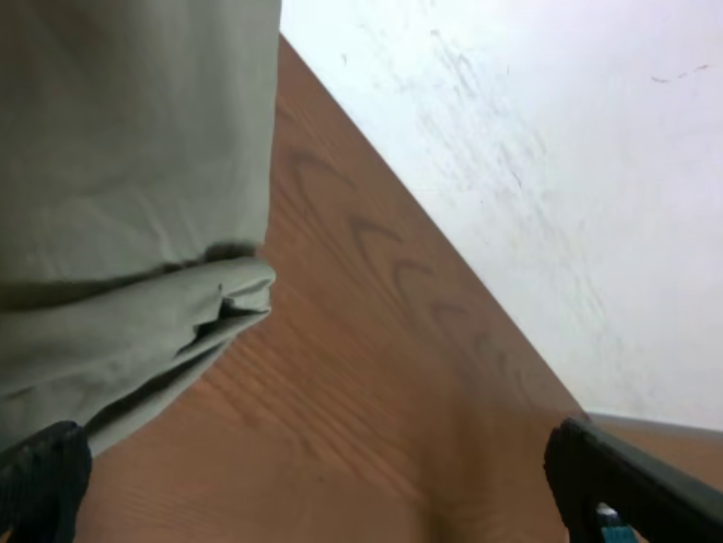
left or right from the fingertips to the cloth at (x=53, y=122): left
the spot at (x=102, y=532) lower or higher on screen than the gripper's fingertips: lower
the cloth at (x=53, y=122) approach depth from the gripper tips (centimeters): 15
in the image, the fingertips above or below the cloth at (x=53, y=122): below
